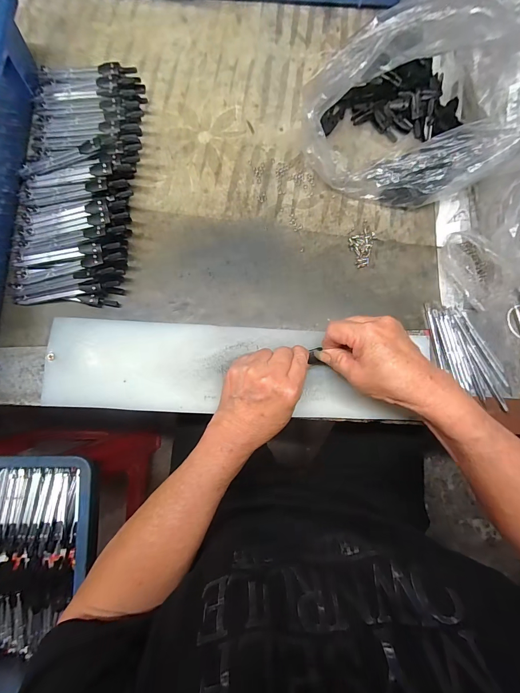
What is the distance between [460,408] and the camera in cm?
25.5

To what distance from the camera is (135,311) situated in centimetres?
35.0

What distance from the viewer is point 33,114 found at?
37.2 centimetres

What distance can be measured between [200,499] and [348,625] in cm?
14.4

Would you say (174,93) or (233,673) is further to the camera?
(174,93)

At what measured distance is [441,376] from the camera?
10.53 inches

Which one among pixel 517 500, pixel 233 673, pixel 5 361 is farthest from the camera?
pixel 5 361

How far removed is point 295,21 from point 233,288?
345 millimetres

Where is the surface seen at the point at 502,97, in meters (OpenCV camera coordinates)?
(0.229, -0.233, 0.329)

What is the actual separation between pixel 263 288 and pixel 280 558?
0.867 ft

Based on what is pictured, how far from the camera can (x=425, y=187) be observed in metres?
0.363

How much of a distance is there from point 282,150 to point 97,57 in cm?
23.7

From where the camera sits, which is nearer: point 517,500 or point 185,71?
point 517,500

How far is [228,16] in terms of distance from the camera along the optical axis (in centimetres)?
42.3

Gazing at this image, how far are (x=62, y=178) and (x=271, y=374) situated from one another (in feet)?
0.980

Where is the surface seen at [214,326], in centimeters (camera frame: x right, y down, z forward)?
(-5.0, -1.9, 34.3)

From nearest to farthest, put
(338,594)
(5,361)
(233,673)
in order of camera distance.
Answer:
(233,673), (338,594), (5,361)

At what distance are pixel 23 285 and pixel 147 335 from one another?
0.437ft

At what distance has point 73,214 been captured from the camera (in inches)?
13.04

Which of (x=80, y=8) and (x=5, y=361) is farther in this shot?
(x=80, y=8)

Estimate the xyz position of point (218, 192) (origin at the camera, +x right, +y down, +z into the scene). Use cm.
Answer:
(-4.9, -17.5, 38.5)

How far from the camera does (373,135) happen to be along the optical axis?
0.413 meters

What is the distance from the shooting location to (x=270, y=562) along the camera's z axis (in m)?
0.232
